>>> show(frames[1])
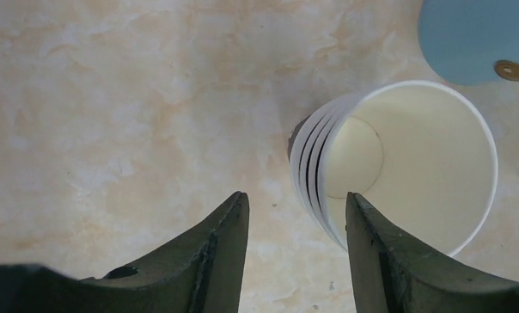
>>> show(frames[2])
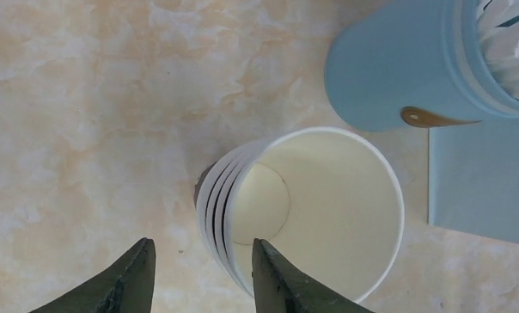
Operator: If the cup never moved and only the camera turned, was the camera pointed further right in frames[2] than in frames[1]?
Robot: yes
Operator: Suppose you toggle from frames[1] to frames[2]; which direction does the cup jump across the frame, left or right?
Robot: left
